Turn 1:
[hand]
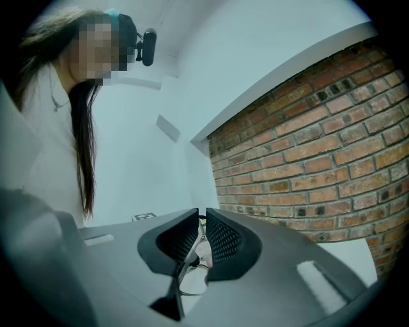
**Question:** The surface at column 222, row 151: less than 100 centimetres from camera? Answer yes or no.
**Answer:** Yes.

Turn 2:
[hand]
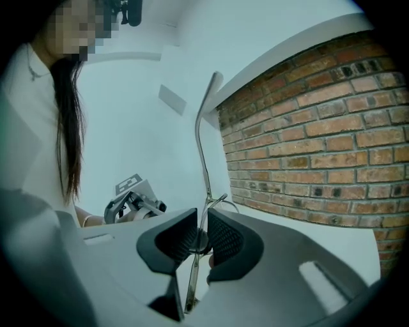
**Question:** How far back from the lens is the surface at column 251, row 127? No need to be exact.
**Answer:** 47 centimetres.

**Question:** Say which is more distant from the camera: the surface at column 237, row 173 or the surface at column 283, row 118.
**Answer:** The surface at column 237, row 173.

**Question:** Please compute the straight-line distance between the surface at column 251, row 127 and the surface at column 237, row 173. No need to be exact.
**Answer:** 29 centimetres.

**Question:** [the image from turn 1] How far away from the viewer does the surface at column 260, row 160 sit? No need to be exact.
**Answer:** 43 centimetres.

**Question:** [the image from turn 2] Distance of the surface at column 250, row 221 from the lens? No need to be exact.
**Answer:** 7 centimetres.

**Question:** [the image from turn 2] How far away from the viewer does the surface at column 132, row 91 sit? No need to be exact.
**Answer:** 51 centimetres.

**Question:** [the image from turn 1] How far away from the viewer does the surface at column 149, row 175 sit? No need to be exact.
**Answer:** 59 centimetres.

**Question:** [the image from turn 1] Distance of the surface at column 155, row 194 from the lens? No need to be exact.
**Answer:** 58 centimetres.

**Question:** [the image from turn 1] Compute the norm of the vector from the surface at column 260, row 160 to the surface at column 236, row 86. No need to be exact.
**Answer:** 36 centimetres.

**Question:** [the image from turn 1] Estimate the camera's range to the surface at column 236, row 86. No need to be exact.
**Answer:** 35 centimetres.

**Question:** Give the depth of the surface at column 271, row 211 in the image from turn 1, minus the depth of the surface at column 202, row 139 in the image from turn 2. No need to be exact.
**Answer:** -26 centimetres.

